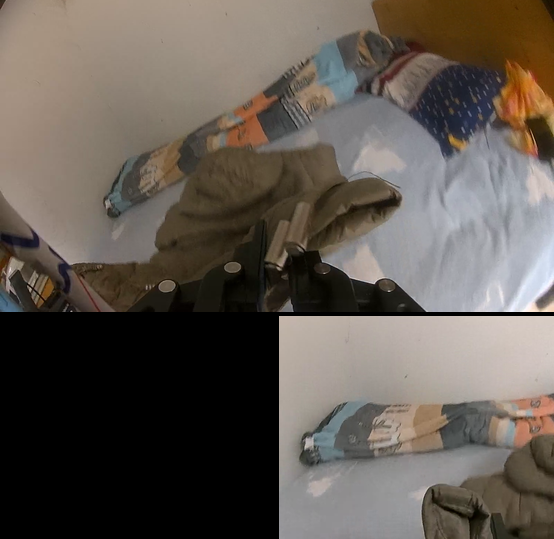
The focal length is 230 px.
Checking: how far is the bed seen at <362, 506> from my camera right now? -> The distance from the camera to the bed seen at <362, 506> is 55.0cm.
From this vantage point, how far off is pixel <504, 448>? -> The image puts pixel <504, 448> at a depth of 76.7cm.
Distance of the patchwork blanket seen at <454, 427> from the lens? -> Relative to the camera, the patchwork blanket seen at <454, 427> sits at a depth of 81.5cm.
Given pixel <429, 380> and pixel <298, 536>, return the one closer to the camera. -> Measured from the camera, the closer of pixel <429, 380> and pixel <298, 536> is pixel <298, 536>.
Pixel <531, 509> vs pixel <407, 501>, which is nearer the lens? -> Between pixel <531, 509> and pixel <407, 501>, the one that comes first in depth is pixel <531, 509>.
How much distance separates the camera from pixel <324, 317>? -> Pixel <324, 317> is at a depth of 109.3cm.
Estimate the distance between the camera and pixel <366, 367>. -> The camera is separated from pixel <366, 367> by 134.0cm.
